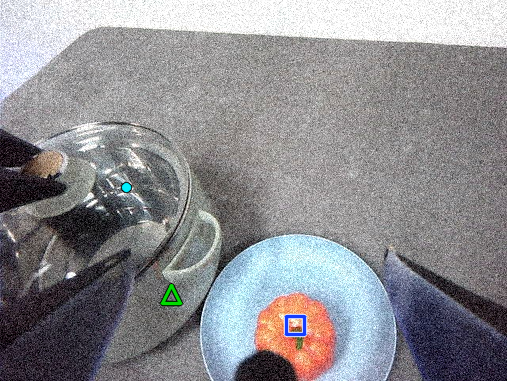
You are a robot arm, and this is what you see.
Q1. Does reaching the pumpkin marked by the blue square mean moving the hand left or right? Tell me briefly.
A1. The answer is right.

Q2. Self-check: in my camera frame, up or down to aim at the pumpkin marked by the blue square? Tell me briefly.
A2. Down from the camera's view.

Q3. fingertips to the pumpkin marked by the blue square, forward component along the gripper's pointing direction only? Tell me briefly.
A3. About 148 millimetres, forward only.

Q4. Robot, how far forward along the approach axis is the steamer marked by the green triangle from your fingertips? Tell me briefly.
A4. 164 millimetres forward.

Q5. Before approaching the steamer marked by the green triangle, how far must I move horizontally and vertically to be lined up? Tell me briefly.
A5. 83 millimetres to the left and 142 millimetres down.

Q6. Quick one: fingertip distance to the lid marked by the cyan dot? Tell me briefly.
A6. Roughly 368 millimetres.

